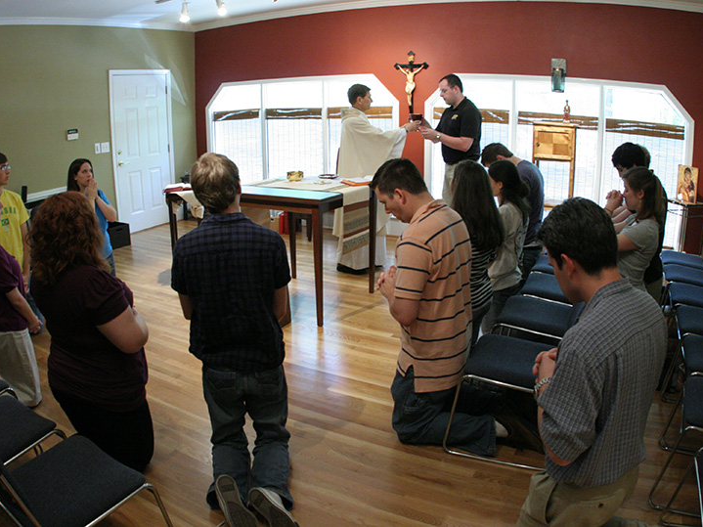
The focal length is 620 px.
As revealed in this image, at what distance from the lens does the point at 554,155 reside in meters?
6.48

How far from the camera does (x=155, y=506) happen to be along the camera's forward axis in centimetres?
270

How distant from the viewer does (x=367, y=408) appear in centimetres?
347

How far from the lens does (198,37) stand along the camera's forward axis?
27.5 feet

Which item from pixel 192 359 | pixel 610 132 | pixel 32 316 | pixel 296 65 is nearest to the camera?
pixel 32 316

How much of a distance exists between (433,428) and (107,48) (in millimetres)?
6270

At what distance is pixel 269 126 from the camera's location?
824 cm

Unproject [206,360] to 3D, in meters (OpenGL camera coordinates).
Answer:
(-0.59, -0.39, -2.51)

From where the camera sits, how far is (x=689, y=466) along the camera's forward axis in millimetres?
2382

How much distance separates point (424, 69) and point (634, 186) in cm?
407

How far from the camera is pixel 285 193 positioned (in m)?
4.78

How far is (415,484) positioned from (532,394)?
2.33 ft

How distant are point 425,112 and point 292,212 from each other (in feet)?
8.42

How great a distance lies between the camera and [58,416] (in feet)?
11.2

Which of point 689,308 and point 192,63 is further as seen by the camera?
point 192,63

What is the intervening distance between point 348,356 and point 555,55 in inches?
153

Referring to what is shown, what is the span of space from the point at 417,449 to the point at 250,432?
34.1 inches

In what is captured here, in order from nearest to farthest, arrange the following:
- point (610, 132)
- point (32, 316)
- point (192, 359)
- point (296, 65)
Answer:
point (32, 316) → point (192, 359) → point (610, 132) → point (296, 65)

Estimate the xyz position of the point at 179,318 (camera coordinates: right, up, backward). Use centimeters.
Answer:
(-136, -43, -487)

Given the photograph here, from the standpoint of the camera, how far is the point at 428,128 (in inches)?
216

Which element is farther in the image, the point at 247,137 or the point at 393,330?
the point at 247,137

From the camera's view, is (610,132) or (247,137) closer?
(610,132)

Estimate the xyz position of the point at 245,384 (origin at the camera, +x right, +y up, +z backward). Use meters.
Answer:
(-0.43, -0.50, -2.53)
